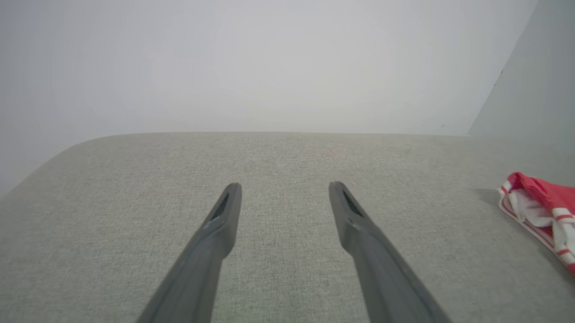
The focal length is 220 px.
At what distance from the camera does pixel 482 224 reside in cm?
23.7

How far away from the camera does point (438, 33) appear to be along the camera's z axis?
54.1 cm

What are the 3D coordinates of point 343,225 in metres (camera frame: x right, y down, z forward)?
(0.020, 0.027, 0.081)

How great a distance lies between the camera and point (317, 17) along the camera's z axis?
47.8 centimetres

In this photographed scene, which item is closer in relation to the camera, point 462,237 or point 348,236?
point 348,236

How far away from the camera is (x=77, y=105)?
0.49 metres

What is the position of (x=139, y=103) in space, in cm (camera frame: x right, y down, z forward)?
(-34.9, -11.2, 51.1)

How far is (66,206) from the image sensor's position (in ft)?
0.79

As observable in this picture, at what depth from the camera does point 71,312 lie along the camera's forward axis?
150 millimetres

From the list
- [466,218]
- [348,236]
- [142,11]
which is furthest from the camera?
[142,11]

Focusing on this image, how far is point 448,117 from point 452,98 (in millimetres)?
64

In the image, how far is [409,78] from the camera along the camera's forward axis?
593mm

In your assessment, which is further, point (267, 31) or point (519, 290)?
point (267, 31)

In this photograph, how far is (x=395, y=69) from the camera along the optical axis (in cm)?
57.3

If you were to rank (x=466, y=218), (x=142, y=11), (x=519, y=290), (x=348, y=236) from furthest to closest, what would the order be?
(x=142, y=11) > (x=466, y=218) > (x=519, y=290) > (x=348, y=236)

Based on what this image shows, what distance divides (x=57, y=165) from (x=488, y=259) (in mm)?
556

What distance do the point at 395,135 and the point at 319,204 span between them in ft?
0.90

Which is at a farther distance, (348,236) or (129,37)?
(129,37)

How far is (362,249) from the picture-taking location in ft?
0.23

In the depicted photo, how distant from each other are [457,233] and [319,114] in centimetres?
43.2

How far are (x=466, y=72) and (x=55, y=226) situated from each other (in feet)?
2.92

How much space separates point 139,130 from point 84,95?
0.13m

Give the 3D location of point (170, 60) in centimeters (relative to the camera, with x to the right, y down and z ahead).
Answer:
(-25.7, -19.8, 47.7)
